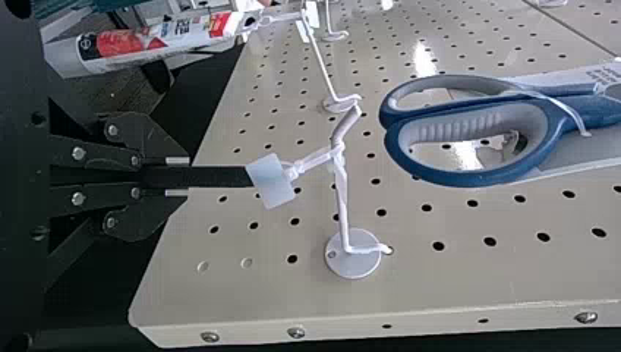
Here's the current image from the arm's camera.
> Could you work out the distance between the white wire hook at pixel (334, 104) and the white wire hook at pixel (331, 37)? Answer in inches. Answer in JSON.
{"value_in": 7.0}
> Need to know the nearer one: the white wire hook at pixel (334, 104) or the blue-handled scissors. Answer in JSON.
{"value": "blue-handled scissors"}
